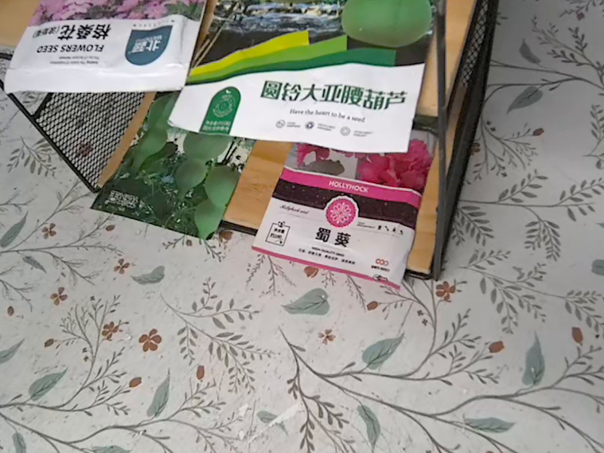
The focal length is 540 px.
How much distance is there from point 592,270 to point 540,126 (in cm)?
11.7

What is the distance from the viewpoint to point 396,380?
0.351 metres

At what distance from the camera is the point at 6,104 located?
55.3 cm

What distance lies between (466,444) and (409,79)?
0.690 ft

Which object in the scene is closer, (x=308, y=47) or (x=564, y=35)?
(x=308, y=47)

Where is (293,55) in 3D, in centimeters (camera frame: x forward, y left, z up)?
(26.8, 0.4, 7.9)

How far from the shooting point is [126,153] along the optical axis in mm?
466

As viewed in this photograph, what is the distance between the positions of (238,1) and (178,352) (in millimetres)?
229

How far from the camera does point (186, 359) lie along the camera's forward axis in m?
0.388

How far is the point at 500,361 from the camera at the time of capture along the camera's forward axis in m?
0.343

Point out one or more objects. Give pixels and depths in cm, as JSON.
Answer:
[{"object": "floral tabletop", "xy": [315, 392], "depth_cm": 35.8}]

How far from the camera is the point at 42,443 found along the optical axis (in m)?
0.382

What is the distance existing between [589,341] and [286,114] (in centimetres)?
24.0

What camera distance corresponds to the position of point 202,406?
0.369 metres

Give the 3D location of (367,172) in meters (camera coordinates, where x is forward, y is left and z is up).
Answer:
(0.408, -0.050, 0.038)

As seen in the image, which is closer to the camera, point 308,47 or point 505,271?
point 308,47

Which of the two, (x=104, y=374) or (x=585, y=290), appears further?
(x=104, y=374)

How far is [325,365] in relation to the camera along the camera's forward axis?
14.37 inches
